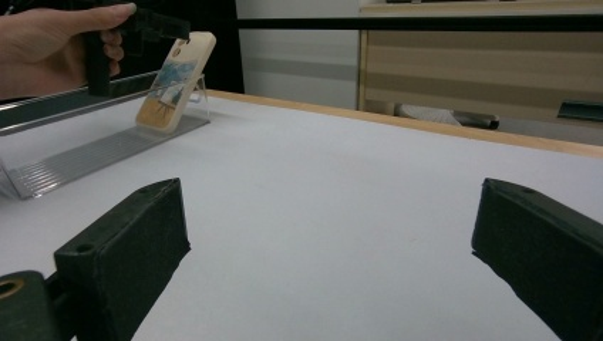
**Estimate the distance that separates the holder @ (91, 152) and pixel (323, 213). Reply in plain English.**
The real-world distance between the holder @ (91, 152) and pixel (323, 213) is approximately 32.2 cm.

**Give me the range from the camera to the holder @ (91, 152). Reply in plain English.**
The camera sees the holder @ (91, 152) at a depth of 39.5 cm.

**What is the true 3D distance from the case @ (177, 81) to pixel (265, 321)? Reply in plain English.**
distance from the case @ (177, 81) to pixel (265, 321) is roughly 37.4 cm

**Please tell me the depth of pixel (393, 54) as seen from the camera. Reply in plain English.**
The picture puts pixel (393, 54) at a depth of 139.7 cm.

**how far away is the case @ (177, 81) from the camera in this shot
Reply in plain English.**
The case @ (177, 81) has a depth from the camera of 44.1 cm.

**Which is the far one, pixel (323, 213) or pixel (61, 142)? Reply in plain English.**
Of pixel (323, 213) and pixel (61, 142), the one farther from the camera is pixel (61, 142).

